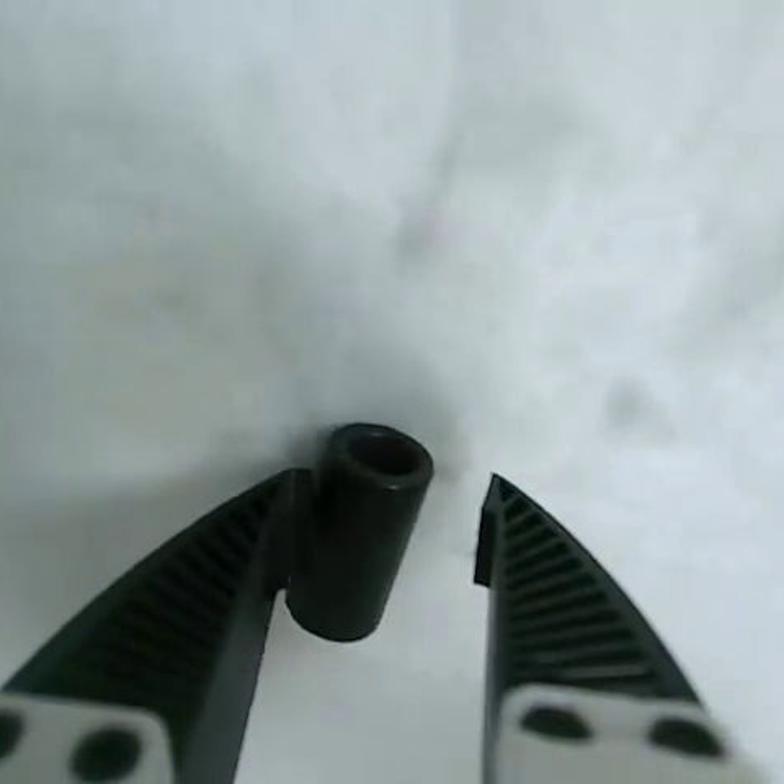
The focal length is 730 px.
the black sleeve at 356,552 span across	0.6 inches
